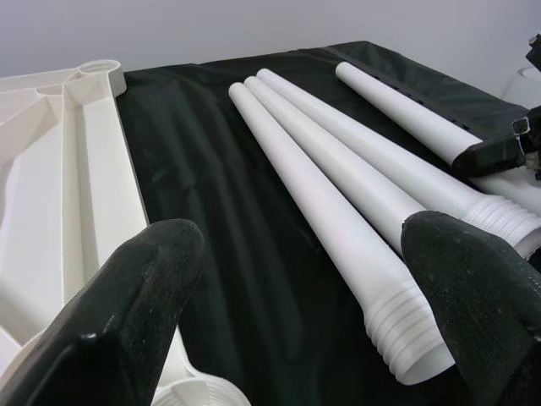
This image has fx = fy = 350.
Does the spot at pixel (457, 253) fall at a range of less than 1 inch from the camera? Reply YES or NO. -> NO
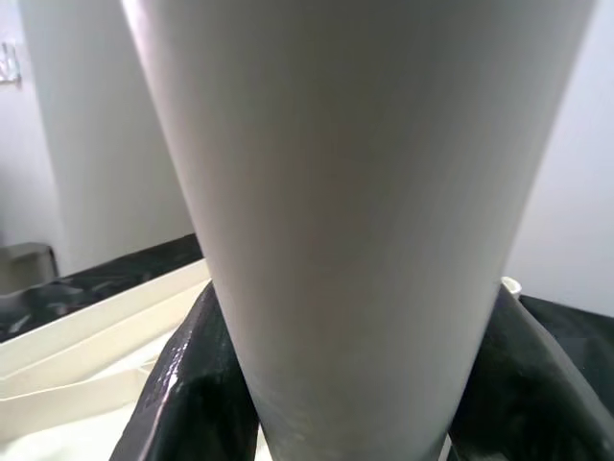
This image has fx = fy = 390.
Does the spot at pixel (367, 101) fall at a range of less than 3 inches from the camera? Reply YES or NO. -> YES
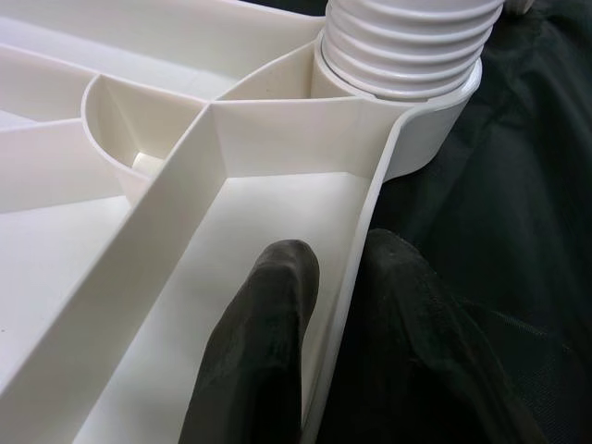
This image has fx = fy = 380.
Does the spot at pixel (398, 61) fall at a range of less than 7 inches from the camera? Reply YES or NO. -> YES
